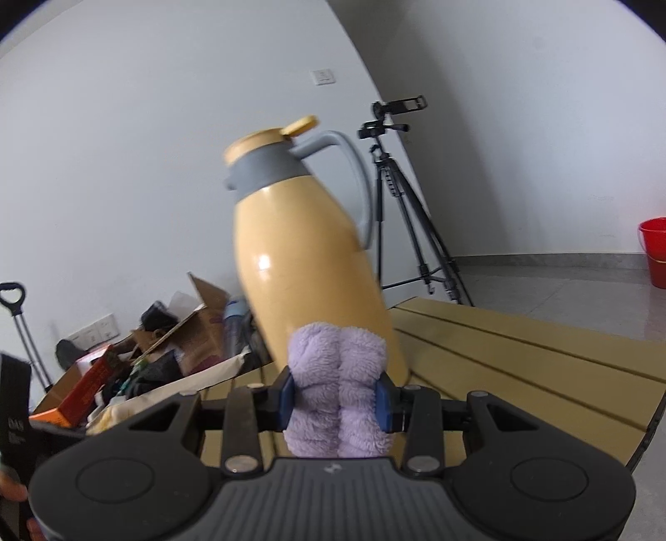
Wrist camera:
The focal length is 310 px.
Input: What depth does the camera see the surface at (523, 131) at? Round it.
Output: About 155 cm
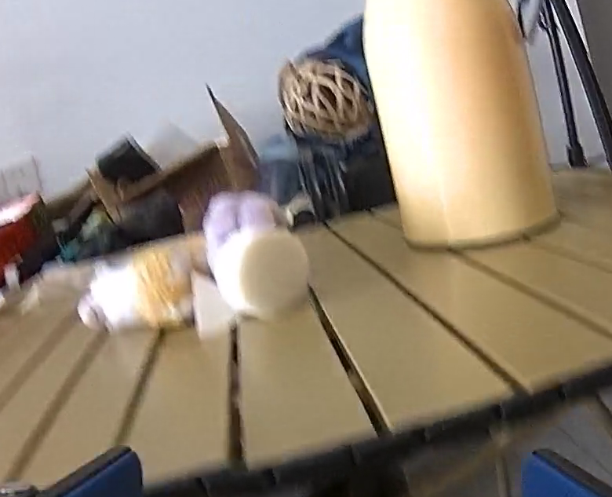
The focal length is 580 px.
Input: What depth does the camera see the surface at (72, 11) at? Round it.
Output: About 121 cm
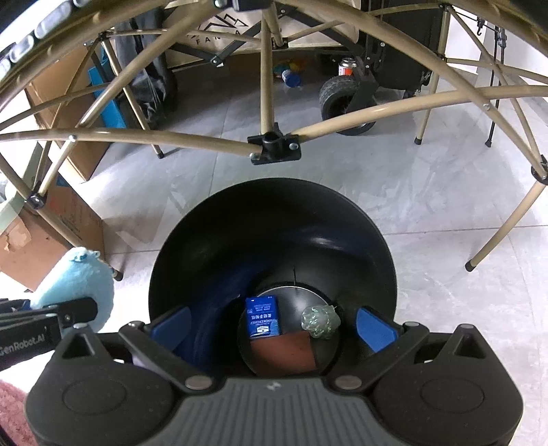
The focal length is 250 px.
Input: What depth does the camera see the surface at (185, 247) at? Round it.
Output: About 26 cm
